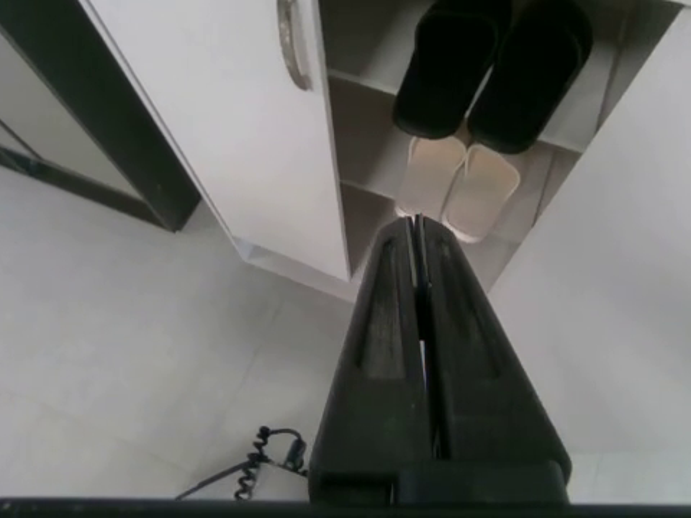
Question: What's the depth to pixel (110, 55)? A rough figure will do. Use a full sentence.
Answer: The distance between the camera and pixel (110, 55) comes out to 822 millimetres.

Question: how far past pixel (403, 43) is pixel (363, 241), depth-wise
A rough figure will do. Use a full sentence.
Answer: Behind pixel (403, 43), at a greater camera distance, sits pixel (363, 241), by 403 millimetres.

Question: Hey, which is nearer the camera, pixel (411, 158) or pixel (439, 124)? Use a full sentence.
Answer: In the comparison between pixel (411, 158) and pixel (439, 124), the closer to the camera is pixel (439, 124).

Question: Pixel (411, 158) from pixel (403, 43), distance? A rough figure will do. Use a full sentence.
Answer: Pixel (403, 43) lies at a distance from pixel (411, 158) of about 192 millimetres.

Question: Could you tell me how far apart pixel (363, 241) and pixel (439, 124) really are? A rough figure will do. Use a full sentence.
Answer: The straight-line distance between pixel (363, 241) and pixel (439, 124) is 459 millimetres.

